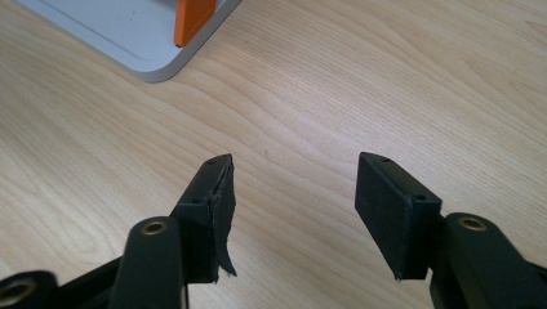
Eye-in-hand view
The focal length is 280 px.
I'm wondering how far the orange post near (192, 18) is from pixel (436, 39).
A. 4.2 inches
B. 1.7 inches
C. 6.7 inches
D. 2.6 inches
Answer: C
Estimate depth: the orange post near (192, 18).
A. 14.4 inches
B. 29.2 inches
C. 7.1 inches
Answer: C
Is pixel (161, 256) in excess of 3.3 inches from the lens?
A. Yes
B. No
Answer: B
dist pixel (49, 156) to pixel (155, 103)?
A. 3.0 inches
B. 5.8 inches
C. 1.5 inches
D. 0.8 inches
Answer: A
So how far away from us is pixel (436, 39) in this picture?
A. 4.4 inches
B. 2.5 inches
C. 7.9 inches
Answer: C
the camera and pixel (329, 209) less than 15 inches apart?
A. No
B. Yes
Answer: B
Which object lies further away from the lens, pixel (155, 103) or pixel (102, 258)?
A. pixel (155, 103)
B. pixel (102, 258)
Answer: A
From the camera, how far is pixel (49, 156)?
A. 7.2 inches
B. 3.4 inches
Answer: A
